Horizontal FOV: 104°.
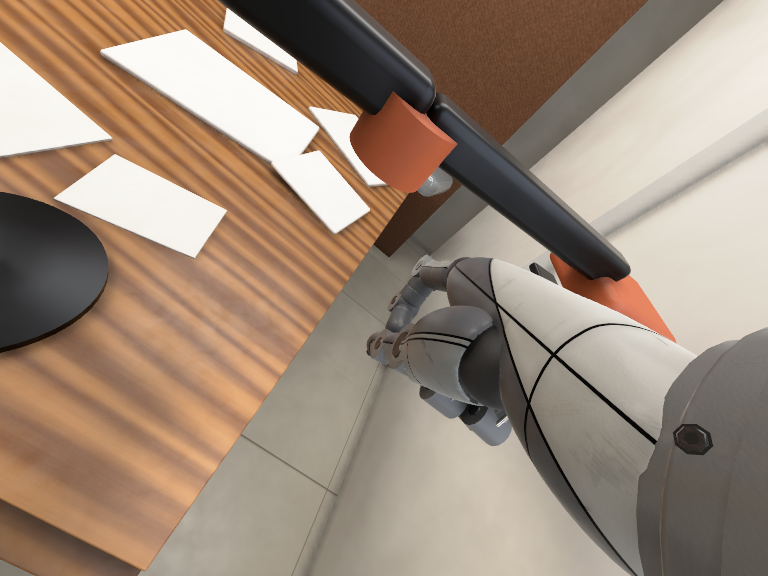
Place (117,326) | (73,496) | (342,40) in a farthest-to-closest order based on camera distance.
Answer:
(117,326) → (73,496) → (342,40)

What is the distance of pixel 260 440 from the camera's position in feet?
3.757

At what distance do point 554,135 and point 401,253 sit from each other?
124.3cm

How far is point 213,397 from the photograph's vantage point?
0.487 m

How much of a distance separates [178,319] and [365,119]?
0.481 m

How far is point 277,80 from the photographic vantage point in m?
1.147

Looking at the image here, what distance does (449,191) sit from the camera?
1814mm

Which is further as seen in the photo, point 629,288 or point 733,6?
point 733,6

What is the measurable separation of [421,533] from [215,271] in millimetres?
791

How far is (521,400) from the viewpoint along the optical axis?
2.57 inches

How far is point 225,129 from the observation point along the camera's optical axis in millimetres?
809

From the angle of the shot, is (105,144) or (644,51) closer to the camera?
(105,144)

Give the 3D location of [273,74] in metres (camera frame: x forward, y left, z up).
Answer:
(1.153, 0.424, 0.820)

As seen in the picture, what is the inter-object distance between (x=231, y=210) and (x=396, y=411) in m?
0.984

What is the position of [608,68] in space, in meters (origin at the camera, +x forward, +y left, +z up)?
(1.599, -1.195, 1.168)

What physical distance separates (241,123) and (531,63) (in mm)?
1305

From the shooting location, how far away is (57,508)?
0.342 meters

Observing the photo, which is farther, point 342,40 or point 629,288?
point 629,288

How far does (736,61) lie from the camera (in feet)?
2.832

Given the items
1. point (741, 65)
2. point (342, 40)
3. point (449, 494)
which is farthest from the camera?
point (741, 65)

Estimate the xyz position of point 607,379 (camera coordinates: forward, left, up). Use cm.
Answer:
(5.4, -4.0, -1.6)

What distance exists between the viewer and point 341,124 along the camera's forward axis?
1227 mm
